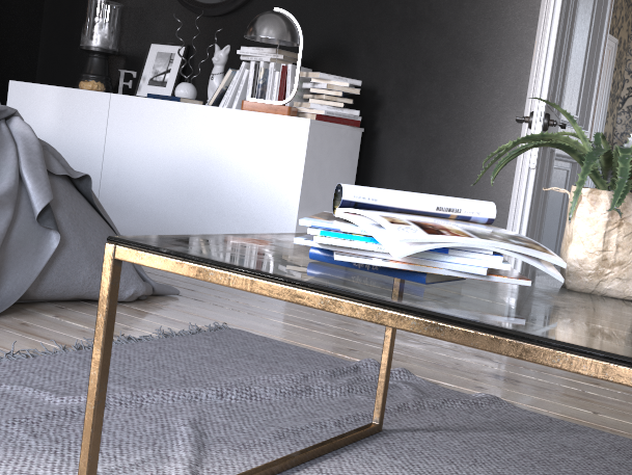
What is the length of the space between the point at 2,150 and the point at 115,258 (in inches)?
86.6

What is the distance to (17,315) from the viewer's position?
11.2 ft

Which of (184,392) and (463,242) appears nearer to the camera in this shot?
(463,242)

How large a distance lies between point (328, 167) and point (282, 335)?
1.67 m

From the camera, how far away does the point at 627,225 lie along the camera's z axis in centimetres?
163

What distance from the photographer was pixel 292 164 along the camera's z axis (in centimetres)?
496

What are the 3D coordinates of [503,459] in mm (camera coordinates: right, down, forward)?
(500, 591, 2435)

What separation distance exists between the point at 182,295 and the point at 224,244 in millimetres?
2573

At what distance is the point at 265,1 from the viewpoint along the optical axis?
19.2 ft

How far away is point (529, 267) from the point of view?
1.99m

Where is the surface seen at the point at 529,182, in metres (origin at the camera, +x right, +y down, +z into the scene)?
(0.91, -0.23, 3.85)

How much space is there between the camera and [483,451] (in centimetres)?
248

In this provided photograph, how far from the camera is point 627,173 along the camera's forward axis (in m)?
1.53

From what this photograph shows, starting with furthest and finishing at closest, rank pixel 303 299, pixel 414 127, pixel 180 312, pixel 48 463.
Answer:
pixel 414 127
pixel 180 312
pixel 48 463
pixel 303 299

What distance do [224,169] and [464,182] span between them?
53.1 inches

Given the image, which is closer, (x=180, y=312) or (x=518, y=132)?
(x=180, y=312)

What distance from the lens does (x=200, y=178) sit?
17.4 ft

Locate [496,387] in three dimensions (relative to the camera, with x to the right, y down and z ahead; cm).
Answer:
(64, 53, 325)

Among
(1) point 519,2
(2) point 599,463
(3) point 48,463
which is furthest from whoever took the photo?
(1) point 519,2

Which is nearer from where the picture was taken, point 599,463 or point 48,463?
point 48,463

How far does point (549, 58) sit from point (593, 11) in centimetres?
164

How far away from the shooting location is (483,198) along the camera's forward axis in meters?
5.06

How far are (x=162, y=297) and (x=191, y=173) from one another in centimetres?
140
